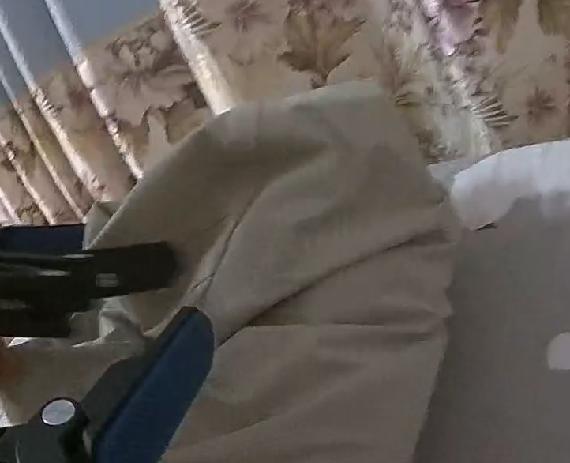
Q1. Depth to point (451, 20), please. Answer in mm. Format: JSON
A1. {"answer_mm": 399}

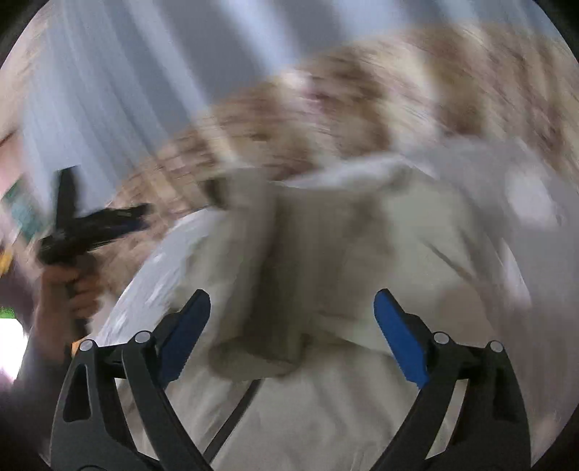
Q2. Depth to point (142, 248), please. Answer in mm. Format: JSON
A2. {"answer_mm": 1153}

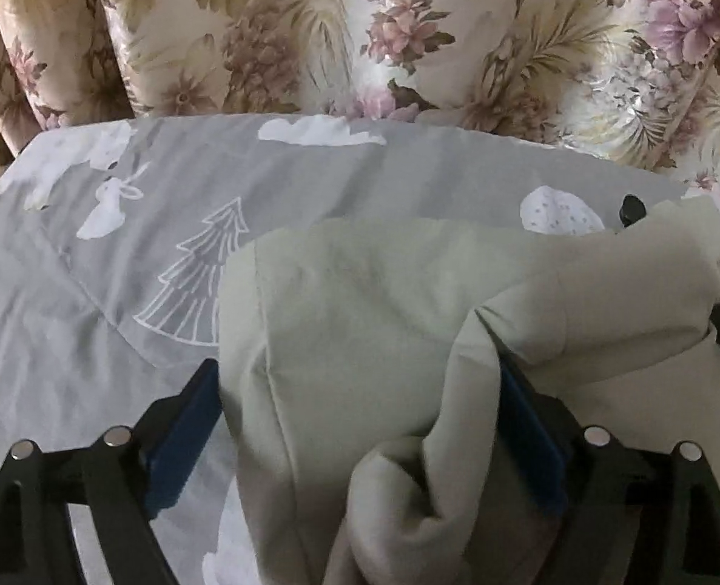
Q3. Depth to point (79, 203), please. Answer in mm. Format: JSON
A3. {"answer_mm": 178}

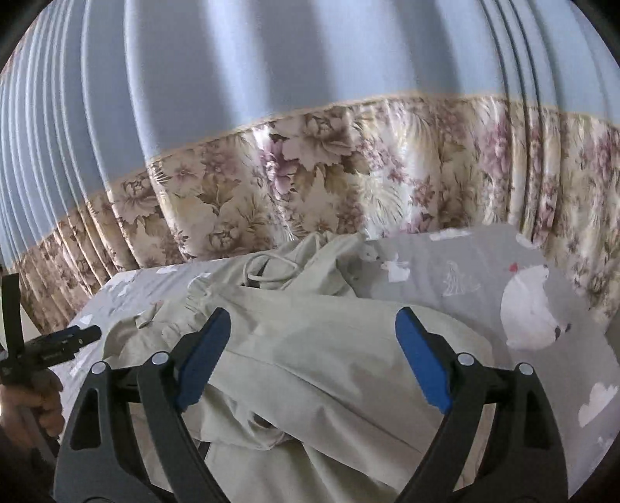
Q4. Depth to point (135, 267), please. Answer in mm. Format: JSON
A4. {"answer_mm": 595}

